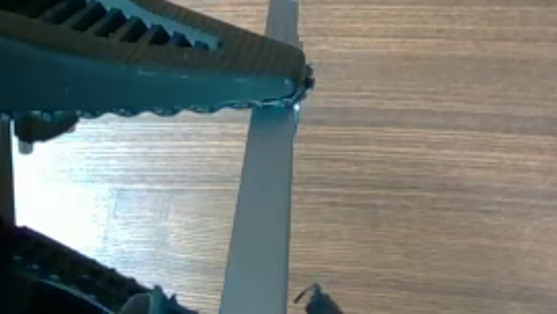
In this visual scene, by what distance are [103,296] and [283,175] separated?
90mm

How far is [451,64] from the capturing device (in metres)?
0.448

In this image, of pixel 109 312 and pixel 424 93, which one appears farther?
pixel 424 93

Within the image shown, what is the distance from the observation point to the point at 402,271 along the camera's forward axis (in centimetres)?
40.9

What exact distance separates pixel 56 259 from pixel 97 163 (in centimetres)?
28.1

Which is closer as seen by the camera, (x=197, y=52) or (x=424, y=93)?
(x=197, y=52)

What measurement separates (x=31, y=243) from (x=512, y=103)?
0.336 m

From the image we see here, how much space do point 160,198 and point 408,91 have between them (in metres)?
0.178

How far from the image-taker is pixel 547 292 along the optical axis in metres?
0.397

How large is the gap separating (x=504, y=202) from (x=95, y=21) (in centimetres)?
34.0

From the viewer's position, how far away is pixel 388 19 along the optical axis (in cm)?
46.4

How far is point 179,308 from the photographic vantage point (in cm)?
17.0

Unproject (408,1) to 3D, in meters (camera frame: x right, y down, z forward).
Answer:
(0.091, -0.110, 0.467)

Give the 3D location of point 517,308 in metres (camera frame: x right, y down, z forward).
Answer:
(0.134, 0.084, 0.396)

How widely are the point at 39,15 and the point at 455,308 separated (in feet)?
1.090

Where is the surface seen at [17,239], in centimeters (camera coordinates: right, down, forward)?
(-7.4, 2.3, 18.6)

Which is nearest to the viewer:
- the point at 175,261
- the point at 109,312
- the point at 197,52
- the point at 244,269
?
the point at 244,269

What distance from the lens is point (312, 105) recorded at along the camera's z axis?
449 millimetres

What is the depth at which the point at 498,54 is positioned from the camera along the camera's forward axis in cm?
44.6

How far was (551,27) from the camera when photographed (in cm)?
44.8

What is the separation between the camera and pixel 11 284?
0.172 metres

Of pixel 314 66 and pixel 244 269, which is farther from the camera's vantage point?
pixel 314 66

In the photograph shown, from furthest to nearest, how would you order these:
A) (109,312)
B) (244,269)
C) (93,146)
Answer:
(93,146), (109,312), (244,269)
